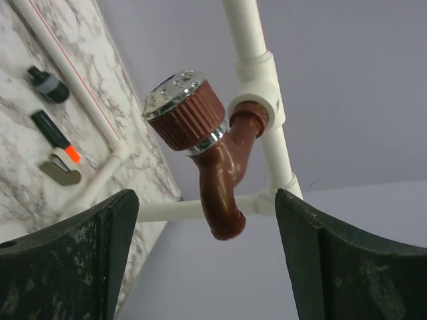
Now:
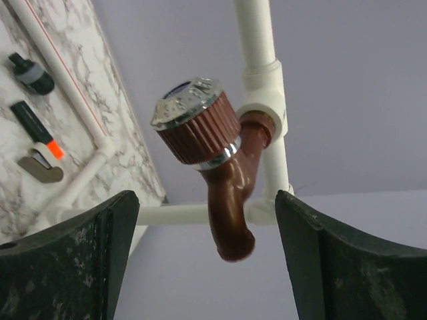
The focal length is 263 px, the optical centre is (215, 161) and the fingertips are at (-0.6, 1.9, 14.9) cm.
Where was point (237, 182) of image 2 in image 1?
[228, 167]
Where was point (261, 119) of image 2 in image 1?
[254, 109]
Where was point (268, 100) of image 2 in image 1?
[261, 90]
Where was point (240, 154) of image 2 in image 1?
[228, 139]
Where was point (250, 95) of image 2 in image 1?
[244, 86]
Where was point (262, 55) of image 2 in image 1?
[253, 47]
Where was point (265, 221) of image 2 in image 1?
[271, 212]
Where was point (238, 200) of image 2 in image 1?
[228, 183]
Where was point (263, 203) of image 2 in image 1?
[268, 194]
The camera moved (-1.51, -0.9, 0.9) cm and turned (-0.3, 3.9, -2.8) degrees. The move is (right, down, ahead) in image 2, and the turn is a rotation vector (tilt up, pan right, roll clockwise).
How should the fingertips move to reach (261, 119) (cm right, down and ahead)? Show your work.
Same point in image 1: (254, 109)
Lens distortion: small
Corrected for the turn = (254, 109) rotated by (0.3, -3.9, 2.8) degrees = (238, 110)
Disparity in x = 238 − 261 = -23 px
Pixels from centre = 238 − 215 = 23 px
Depth = (focal length × move right − pixels from centre × move ahead) / disparity = (263 × (-1.51) − 23 × 0.9) / (-23) = (-397.13 − 20.7) / (-23) = -417.83 / (-23) = 18.2 cm
Right of the camera = (x − centre x) × depth / focal length = (261 − 215) × 18.2 / 263 = 3.2 cm
Down from the camera = (y − centre y) × depth / focal length = (119 − 161) × 18.2 / 263 = -2.9 cm
Offset = (right, down, depth) − fingertips = (3.2, -2.9, 18.2) − (-0.6, 1.9, 14.9) = (3.8, -4.8, 3.3) cm
Would closing now pinch that exact spot? no
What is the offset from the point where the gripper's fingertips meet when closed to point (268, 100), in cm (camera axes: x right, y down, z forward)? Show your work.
Same point in image 1: (261, 90)
Lens distortion: small
Corrected for the turn = (261, 90) rotated by (0.3, -3.9, 2.8) degrees = (246, 91)
Disparity in x = 246 − 268 = -22 px
Pixels from centre = 246 − 215 = 31 px
Depth = (focal length × move right − pixels from centre × move ahead) / disparity = (263 × (-1.51) − 31 × 0.9) / (-22) = (-397.13 − 27.9) / (-22) = -425.03 / (-22) = 19.3 cm
Right of the camera = (x − centre x) × depth / focal length = (268 − 215) × 19.3 / 263 = 3.9 cm
Down from the camera = (y − centre y) × depth / focal length = (100 − 161) × 19.3 / 263 = -4.5 cm
Offset = (right, down, depth) − fingertips = (3.9, -4.5, 19.3) − (-0.6, 1.9, 14.9) = (4.5, -6.4, 4.4) cm
Would closing now pinch that exact spot? no
